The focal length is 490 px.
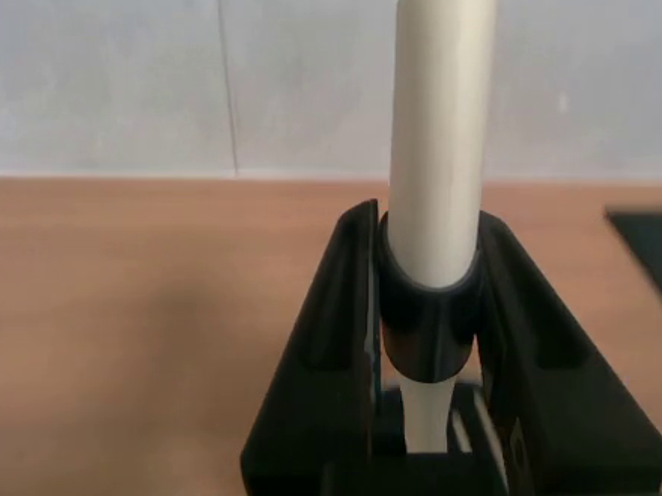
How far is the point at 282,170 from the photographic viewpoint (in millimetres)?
668

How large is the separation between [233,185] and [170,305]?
193mm

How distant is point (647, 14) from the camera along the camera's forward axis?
21.50 inches

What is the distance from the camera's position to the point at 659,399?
0.448 m

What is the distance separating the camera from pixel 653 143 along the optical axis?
2.287 feet

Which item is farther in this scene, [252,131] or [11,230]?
[252,131]

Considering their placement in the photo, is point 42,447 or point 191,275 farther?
point 191,275

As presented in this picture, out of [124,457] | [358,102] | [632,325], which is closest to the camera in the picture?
[124,457]

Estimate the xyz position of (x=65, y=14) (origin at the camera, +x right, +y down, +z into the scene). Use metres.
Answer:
(-0.272, -0.242, 0.534)

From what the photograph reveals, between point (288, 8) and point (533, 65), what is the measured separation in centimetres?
30.6

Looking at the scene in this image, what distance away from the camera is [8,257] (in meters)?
0.512

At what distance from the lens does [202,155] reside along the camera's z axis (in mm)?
671

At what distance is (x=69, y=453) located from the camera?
0.384 metres

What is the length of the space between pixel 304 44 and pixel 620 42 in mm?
392

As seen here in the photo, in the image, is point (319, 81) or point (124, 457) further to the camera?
point (319, 81)

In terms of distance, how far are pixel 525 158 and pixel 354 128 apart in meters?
0.253

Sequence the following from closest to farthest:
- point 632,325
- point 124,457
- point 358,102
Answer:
point 124,457 → point 632,325 → point 358,102

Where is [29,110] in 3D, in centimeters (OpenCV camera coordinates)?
(-35.4, -16.3, 61.6)

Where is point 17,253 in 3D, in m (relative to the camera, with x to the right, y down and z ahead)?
(-0.308, 0.005, 0.517)

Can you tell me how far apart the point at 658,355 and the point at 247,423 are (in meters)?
0.426

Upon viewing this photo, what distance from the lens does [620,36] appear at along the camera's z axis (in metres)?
0.567

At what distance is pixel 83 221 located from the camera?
55.5 cm

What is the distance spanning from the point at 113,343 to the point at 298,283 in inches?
6.93
